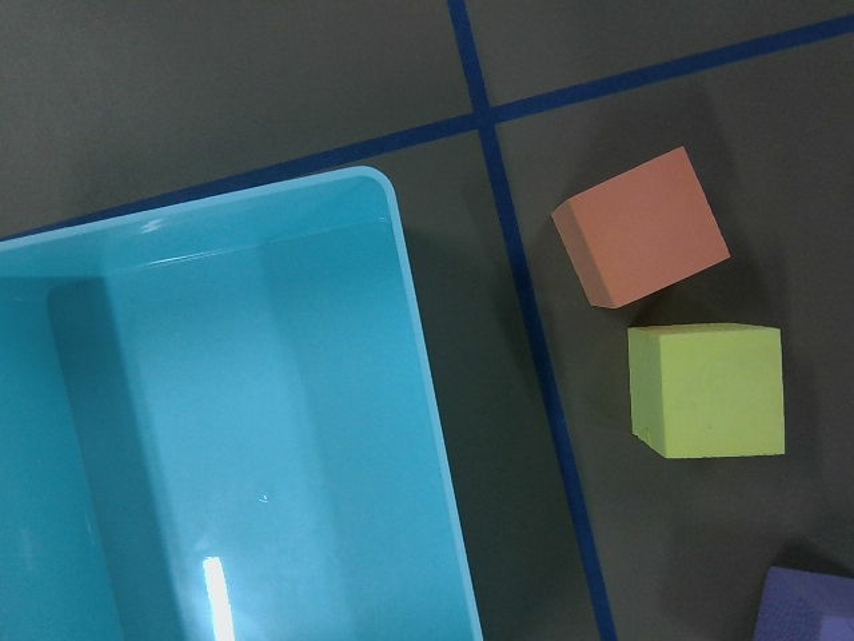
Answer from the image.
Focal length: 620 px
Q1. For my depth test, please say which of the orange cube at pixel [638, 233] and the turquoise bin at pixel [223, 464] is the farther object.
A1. The turquoise bin

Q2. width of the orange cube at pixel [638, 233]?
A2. ~7.4 cm

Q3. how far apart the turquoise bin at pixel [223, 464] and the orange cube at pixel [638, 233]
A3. ~27.4 cm

